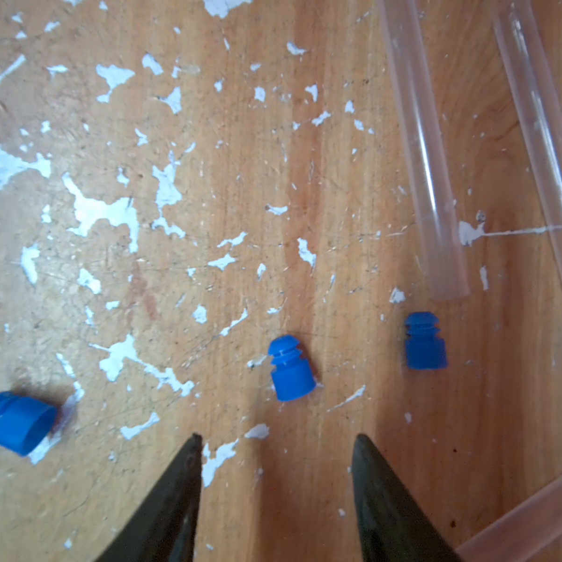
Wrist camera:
- In the camera's view, which way would the loose stopper need to slide to line up with the open tube at (425, 160): right or left? Format: JSON
- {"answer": "right"}
- To grab the bare tube at (534, 510), should the gripper head left or right in the camera's view? Format: JSON
- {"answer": "right"}
- Put a dot at the midpoint of the bare tube at (534, 510) and the open tube at (425, 160): is the open tube at (425, 160) to the dot's left or right? Format: JSON
- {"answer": "left"}
